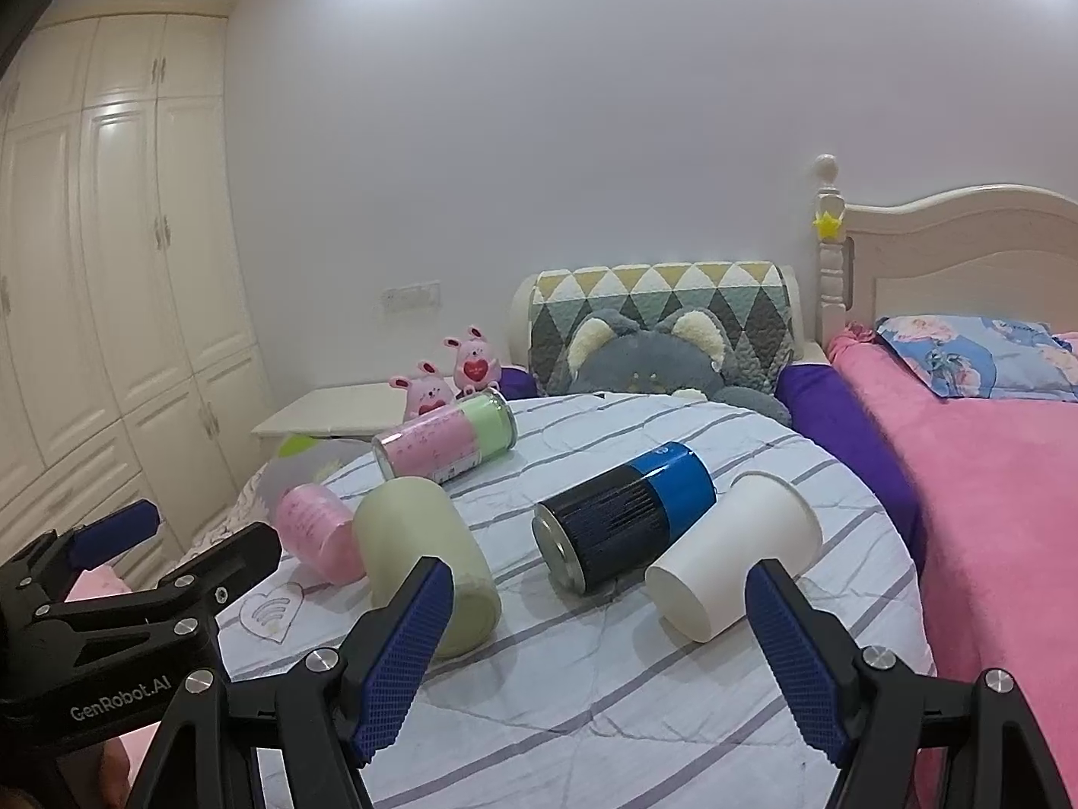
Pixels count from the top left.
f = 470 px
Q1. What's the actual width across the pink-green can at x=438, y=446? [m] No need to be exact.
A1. The pink-green can at x=438, y=446: about 0.06 m.

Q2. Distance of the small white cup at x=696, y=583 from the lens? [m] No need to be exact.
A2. That's 0.22 m.

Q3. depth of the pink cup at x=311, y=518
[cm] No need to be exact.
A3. Estimated at 30 cm.

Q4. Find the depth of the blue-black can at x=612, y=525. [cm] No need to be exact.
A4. 28 cm or so.

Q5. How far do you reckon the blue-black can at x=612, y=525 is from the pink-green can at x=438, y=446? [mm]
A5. Looks like 205 mm.

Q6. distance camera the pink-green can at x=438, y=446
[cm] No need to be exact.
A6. It's roughly 41 cm from the lens.

